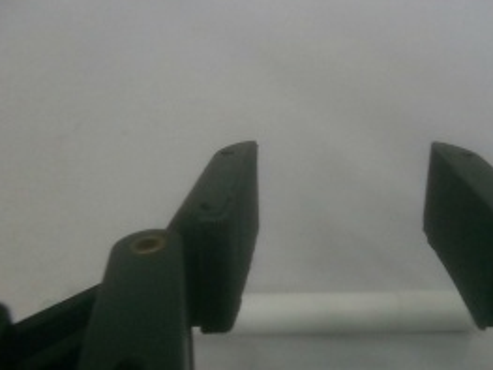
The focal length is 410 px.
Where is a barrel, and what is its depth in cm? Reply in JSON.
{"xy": [332, 312], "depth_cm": 14.1}
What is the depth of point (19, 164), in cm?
16.8
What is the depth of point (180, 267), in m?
0.06
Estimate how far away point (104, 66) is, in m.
0.19
